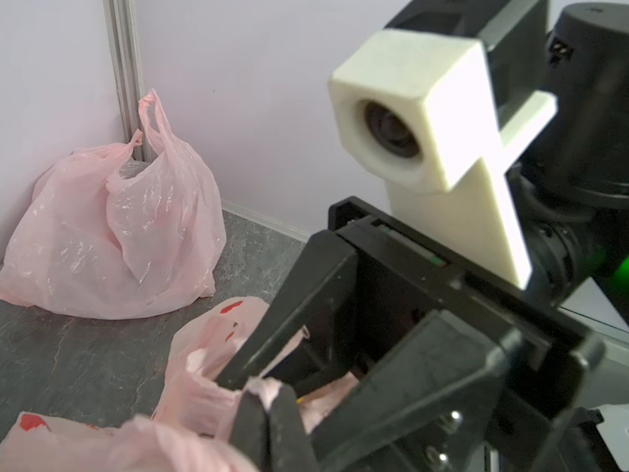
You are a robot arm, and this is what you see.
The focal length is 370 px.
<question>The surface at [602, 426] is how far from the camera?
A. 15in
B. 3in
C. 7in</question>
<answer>A</answer>
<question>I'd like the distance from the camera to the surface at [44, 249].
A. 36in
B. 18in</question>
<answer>B</answer>
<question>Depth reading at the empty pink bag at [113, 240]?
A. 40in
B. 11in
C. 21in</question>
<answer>C</answer>
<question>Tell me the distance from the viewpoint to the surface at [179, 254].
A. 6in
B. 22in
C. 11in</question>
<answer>B</answer>
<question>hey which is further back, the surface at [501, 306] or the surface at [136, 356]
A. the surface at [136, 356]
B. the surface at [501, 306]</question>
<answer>A</answer>
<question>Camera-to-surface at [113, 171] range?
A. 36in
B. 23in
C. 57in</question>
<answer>B</answer>
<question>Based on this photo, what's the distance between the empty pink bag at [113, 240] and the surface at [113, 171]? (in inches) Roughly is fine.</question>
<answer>5in.</answer>
